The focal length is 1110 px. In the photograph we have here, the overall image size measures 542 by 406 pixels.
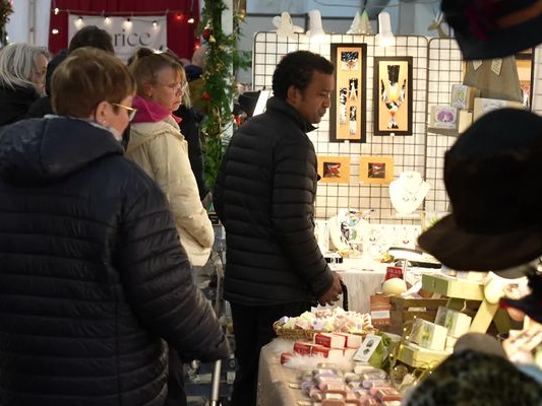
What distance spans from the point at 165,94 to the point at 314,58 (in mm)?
636

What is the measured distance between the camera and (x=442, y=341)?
10.7 ft

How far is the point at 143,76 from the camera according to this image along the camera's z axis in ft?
13.4

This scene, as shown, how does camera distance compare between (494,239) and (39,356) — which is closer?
(494,239)

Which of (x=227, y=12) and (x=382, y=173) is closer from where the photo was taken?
(x=382, y=173)

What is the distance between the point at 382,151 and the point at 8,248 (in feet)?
11.7

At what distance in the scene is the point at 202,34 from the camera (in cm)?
693

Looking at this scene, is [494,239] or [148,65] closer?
[494,239]

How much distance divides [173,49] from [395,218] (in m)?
12.1

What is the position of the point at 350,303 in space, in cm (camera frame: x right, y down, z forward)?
(38, 48, 526)

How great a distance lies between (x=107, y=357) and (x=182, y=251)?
12.5 inches

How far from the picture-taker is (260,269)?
4.28 m

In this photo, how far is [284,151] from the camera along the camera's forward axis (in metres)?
4.16

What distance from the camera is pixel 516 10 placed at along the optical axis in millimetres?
1133

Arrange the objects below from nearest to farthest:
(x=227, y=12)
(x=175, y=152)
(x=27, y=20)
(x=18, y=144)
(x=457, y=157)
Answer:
(x=457, y=157) < (x=18, y=144) < (x=175, y=152) < (x=227, y=12) < (x=27, y=20)

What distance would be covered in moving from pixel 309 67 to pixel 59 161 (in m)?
1.85

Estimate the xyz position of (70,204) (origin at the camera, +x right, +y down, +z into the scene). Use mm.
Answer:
(-476, 4, 2629)

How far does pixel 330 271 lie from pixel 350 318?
519 millimetres

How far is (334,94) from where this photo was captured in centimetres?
600

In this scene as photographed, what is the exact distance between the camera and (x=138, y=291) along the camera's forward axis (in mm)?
2630

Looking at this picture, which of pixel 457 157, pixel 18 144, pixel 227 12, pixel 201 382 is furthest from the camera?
pixel 227 12

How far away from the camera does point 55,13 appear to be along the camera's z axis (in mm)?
17380

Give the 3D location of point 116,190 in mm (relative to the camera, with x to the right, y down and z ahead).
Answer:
(-364, -30, 2607)
